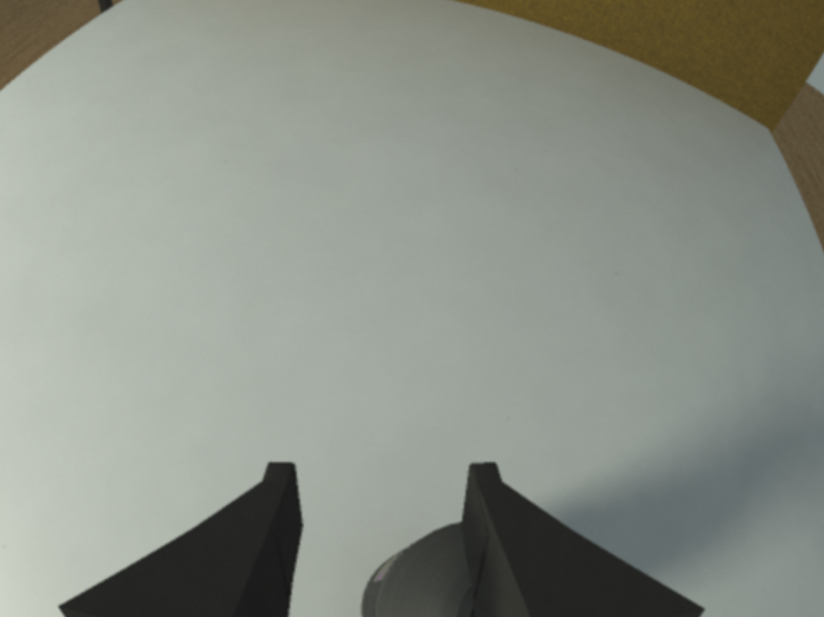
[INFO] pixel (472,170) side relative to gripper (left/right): right
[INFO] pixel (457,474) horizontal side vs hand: right
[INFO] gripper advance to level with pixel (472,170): 32.9 cm
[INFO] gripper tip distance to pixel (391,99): 42.7 cm
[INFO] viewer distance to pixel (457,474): 26.2 cm
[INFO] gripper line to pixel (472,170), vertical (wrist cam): up 5.9 cm
